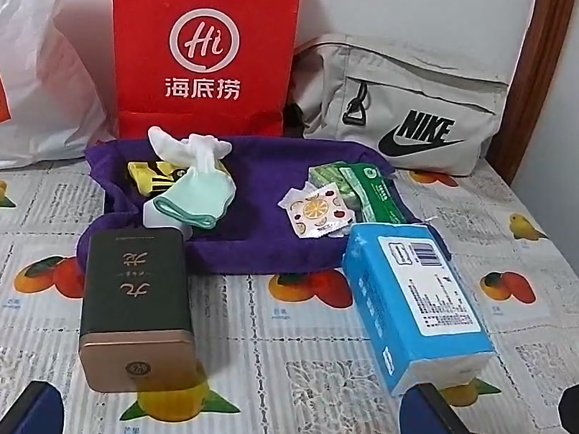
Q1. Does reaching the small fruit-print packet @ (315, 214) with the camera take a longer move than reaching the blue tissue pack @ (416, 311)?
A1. Yes.

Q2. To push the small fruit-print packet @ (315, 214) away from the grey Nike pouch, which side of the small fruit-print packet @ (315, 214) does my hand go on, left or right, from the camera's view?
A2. Right.

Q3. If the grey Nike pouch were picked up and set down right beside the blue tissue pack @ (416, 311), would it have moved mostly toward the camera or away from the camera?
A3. Toward the camera.

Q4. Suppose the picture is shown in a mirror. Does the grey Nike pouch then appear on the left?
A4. Yes.

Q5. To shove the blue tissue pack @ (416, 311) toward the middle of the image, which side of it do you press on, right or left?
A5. Right.

